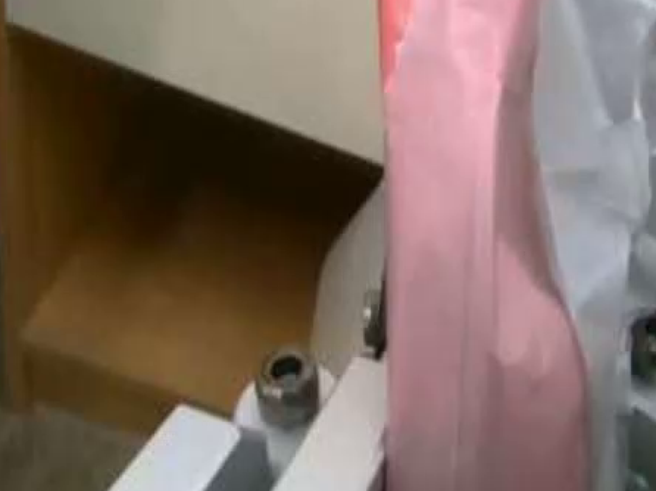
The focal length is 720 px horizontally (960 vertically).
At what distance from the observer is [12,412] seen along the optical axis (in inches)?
24.14

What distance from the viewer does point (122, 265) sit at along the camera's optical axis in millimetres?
635

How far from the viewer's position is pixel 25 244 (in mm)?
546

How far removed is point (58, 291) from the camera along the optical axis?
1.995 ft

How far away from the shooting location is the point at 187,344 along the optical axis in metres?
0.602

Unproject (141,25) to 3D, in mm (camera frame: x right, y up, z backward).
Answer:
(-103, 94, -418)

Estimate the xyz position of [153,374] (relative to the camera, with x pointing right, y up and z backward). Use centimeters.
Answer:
(-12.9, -7.2, -58.3)

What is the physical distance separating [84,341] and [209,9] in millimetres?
268

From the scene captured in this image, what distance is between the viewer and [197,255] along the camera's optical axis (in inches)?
25.83

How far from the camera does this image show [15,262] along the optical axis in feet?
1.776

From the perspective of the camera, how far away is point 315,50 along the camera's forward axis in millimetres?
397

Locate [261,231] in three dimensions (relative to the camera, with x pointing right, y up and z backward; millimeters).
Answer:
(-59, 11, -687)

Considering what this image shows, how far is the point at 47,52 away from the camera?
1.621ft
